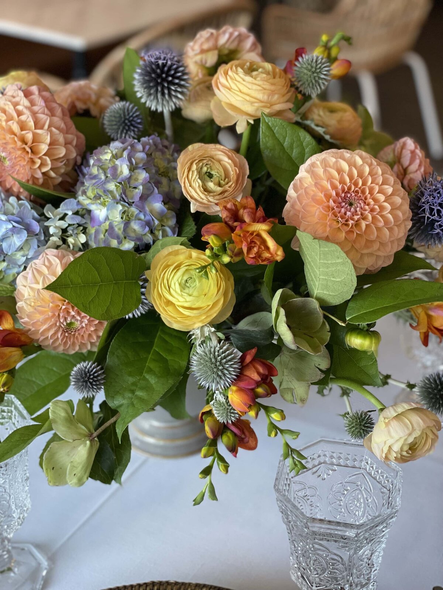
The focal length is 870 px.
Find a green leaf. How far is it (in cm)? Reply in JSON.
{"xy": [143, 366], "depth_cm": 71.5}
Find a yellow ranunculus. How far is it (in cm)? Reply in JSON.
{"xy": [188, 289], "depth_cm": 67.5}
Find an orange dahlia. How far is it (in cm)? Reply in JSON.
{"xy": [350, 206], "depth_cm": 68.9}
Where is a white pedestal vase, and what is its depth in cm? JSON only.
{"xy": [171, 429], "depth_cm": 89.4}
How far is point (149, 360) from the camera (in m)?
0.718
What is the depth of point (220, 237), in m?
0.648
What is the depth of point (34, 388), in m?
0.799
